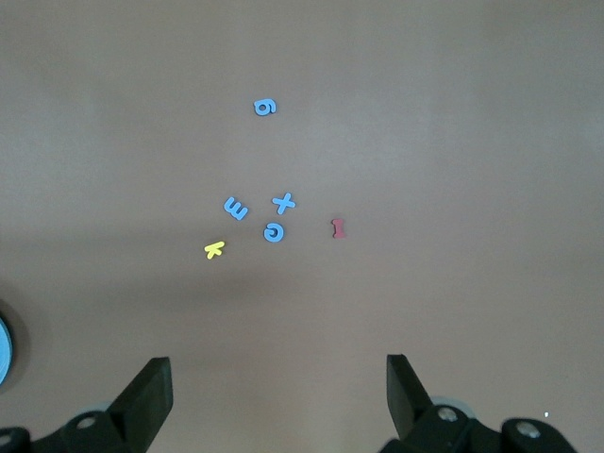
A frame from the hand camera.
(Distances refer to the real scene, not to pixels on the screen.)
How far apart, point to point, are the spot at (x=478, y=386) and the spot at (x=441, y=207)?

~338 millimetres

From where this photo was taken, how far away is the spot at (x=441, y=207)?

~613 millimetres

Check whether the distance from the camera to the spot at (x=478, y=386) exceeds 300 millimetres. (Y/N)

Y

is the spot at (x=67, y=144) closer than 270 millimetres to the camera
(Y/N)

N

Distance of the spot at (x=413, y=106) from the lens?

~589 millimetres

